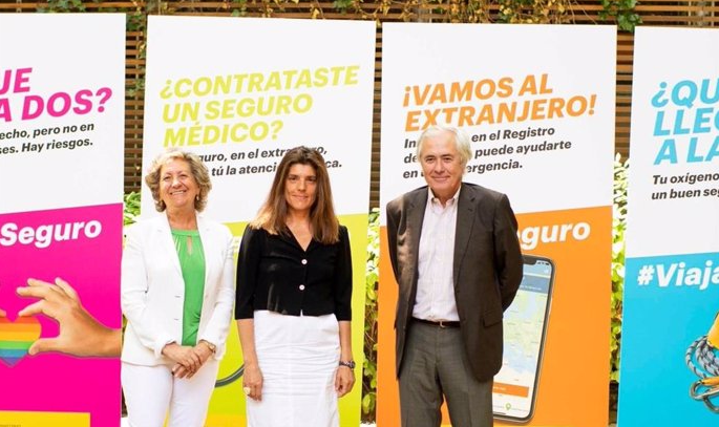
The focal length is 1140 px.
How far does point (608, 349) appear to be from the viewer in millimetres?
5128

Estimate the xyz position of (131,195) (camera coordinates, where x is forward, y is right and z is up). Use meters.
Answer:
(6.65, -1.33, 0.10)

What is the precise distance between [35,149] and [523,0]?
399 centimetres

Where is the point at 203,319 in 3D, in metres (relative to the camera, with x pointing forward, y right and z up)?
(4.46, -0.61, -0.41)

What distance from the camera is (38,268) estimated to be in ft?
16.9

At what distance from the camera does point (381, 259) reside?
5.08 m

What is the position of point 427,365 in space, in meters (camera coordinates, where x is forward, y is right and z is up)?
(4.18, 0.25, -0.56)

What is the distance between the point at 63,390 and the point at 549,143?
8.03 feet

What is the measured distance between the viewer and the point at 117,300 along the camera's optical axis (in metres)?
5.11

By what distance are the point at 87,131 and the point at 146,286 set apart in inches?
39.5

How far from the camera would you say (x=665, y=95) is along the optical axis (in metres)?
5.01

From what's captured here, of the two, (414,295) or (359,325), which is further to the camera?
(359,325)

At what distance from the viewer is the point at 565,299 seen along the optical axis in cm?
512

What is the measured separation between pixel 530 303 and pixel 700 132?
1.06 meters

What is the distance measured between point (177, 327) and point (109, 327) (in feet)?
2.72

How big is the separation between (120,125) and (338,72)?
999mm

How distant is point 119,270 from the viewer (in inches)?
202

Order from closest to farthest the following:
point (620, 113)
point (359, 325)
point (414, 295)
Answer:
1. point (414, 295)
2. point (359, 325)
3. point (620, 113)

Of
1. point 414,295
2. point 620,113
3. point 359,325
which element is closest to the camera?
point 414,295

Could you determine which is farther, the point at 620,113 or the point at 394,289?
the point at 620,113

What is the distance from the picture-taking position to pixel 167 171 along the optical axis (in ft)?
14.7

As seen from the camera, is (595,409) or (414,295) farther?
(595,409)

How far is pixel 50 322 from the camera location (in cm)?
513
